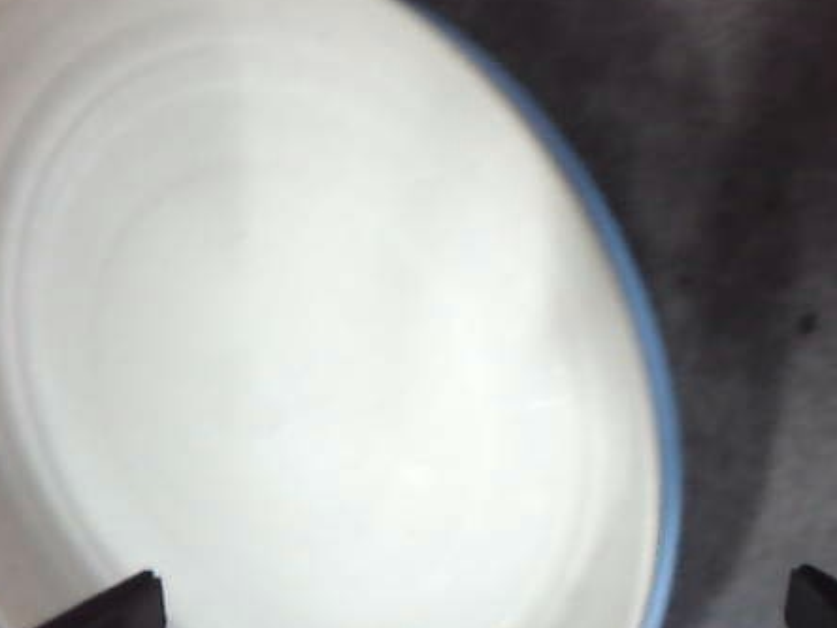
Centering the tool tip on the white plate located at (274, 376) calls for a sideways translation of 5.1 centimetres left.
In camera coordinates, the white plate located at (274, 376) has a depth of 21.2 centimetres.
